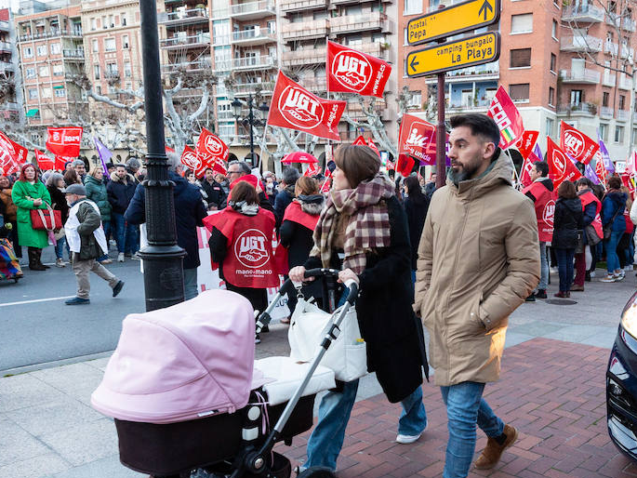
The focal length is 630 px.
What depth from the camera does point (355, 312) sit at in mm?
3520

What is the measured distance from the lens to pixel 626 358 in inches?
119

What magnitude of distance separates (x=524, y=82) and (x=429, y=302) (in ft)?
161

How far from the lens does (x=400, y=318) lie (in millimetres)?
3543

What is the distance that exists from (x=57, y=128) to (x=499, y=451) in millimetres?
16436

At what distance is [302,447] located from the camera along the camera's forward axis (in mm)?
4275

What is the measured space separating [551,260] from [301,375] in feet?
33.5

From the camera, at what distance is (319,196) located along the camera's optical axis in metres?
5.64

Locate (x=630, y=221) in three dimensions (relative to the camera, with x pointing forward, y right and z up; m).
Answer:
(11.80, 6.16, 0.37)

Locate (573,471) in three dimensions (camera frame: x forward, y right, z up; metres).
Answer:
(3.58, 1.57, -1.43)

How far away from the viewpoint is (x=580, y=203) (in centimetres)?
941

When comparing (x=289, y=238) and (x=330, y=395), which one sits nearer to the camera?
(x=330, y=395)

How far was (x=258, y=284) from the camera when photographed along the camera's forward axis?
22.3ft

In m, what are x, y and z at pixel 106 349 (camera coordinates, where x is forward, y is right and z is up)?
(7.28, -2.28, -1.24)

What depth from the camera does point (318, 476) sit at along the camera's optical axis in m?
3.11

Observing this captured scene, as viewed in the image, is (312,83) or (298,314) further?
(312,83)

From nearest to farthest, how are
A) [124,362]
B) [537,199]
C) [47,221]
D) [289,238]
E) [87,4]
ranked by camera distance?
[124,362] < [289,238] < [537,199] < [47,221] < [87,4]

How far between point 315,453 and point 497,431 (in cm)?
118

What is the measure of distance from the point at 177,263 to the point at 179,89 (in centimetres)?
6144

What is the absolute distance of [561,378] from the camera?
5.39 metres

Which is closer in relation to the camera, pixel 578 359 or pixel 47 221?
pixel 578 359

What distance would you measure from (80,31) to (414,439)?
299 feet

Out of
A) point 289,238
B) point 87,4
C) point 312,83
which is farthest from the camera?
point 87,4
